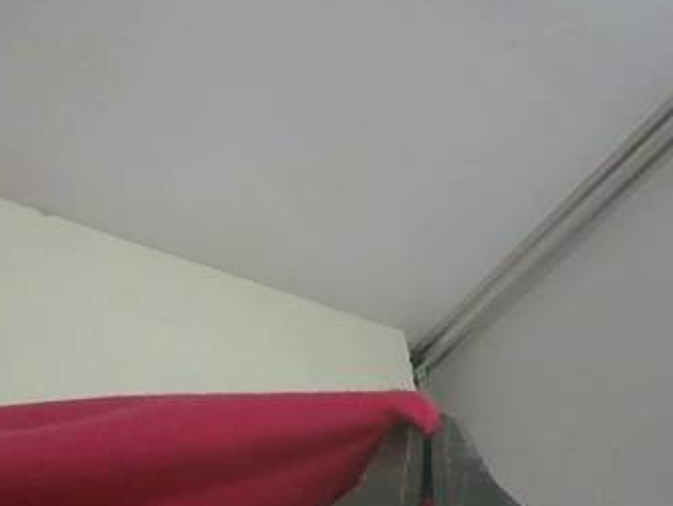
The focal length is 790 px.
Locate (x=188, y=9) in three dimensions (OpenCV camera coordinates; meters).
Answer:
(-0.108, -0.181, 0.626)

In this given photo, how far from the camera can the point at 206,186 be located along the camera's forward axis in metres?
0.747

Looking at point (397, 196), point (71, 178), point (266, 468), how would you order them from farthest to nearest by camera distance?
point (397, 196)
point (71, 178)
point (266, 468)

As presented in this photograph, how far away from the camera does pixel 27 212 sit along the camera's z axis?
2.426ft

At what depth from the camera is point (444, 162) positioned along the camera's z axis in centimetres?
75.4

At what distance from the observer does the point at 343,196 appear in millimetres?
773

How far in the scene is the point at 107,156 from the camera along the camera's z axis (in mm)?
714

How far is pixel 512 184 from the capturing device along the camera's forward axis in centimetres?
78.1

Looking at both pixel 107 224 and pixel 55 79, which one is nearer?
pixel 55 79

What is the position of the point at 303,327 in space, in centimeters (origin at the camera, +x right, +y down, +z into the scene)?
(-3.4, 7.9, 83.6)

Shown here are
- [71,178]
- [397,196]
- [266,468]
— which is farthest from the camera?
[397,196]

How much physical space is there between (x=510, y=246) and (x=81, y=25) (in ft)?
1.518

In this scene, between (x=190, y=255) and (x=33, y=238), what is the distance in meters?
0.145

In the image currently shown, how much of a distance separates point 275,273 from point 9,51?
0.317 metres

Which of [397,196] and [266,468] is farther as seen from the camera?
[397,196]

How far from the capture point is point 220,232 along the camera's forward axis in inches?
31.07

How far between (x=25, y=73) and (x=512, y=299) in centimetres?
51.5

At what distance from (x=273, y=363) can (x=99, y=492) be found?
636 millimetres

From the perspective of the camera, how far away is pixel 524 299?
2.757 feet

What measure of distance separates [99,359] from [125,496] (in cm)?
55.6

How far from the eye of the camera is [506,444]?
0.781 metres

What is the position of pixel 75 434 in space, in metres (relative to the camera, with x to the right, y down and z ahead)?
(-0.049, 0.035, 0.153)

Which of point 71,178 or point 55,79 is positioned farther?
point 71,178
